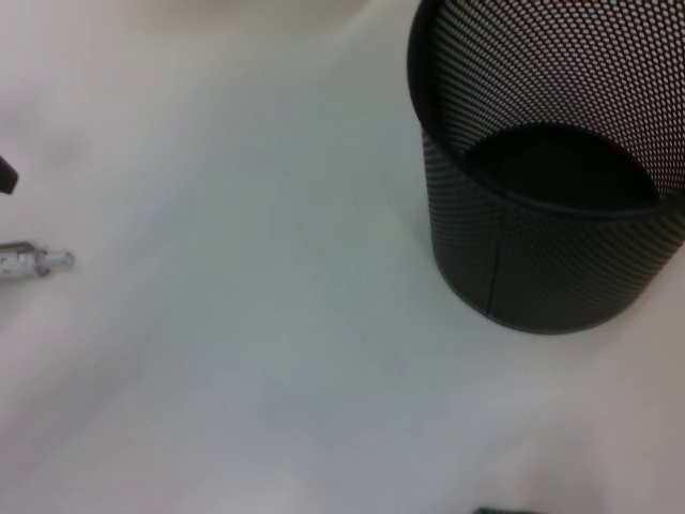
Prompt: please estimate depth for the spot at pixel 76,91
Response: 29.3 centimeters

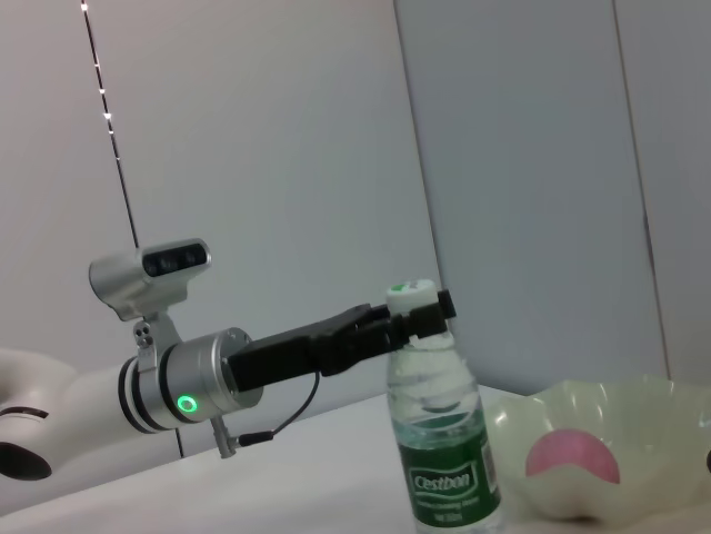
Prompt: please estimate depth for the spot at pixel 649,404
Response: 60.0 centimeters

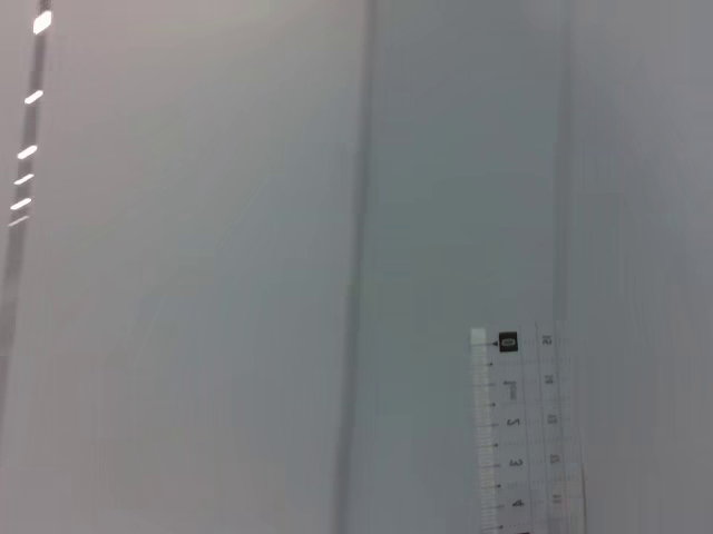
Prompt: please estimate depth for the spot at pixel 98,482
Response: 74.4 centimeters

